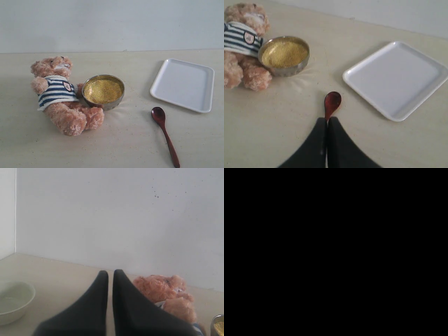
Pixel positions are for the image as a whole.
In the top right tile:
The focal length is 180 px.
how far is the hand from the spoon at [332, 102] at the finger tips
about 33.6 centimetres
